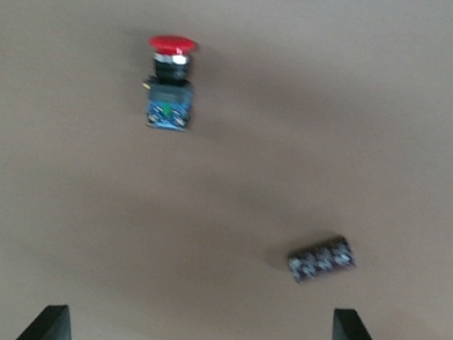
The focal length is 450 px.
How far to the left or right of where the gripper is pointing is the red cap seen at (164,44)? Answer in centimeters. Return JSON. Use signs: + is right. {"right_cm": -4.5}
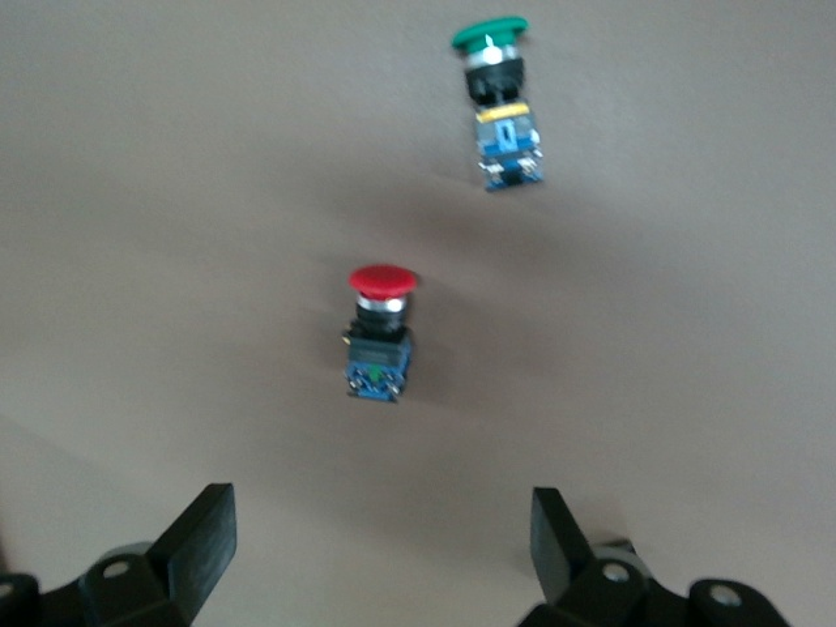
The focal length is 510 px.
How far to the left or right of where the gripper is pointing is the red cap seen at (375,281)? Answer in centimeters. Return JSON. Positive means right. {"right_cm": -1.4}
